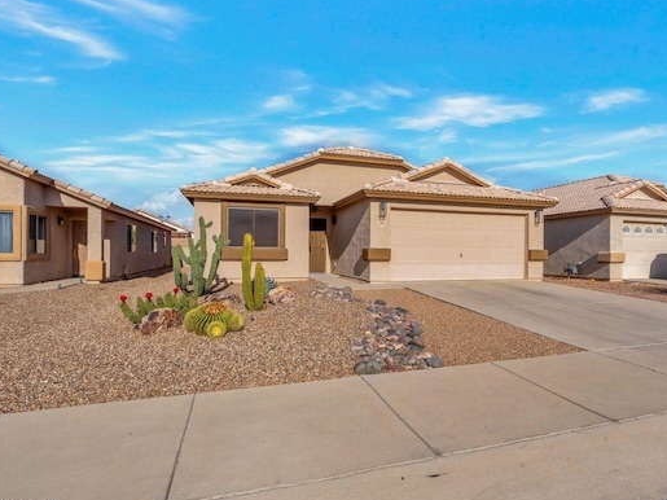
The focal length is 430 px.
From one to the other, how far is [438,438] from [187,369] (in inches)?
136

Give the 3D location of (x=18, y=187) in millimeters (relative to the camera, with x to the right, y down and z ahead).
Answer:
(-9835, -1965, 14267)

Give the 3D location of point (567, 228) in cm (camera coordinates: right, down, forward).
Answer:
(1101, -101, 1966)

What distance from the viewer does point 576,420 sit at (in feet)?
13.4

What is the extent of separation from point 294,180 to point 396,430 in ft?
52.2

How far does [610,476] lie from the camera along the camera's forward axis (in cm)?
318

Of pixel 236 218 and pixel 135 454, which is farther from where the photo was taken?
pixel 236 218

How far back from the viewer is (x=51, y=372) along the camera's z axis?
5.67 metres

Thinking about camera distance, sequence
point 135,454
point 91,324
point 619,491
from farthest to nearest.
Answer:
point 91,324, point 135,454, point 619,491

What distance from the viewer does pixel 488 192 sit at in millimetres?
16013

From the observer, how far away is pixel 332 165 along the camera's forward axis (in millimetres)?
19480

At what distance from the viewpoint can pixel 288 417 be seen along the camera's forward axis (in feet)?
14.2

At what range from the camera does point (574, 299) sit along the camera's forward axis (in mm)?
11498

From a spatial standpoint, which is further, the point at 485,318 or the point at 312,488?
the point at 485,318

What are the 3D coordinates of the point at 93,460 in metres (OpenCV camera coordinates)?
(-1.92, 1.69, 3.58)

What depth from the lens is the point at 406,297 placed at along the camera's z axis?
1185 centimetres

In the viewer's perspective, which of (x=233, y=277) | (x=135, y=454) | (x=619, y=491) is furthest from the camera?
(x=233, y=277)

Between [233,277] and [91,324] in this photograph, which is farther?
[233,277]

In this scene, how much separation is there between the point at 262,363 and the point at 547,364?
401 cm

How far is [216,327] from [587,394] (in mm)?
5280

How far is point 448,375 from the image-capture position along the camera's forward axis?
5584 millimetres

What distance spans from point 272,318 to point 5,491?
17.5 feet

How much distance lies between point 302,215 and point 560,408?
11915 mm
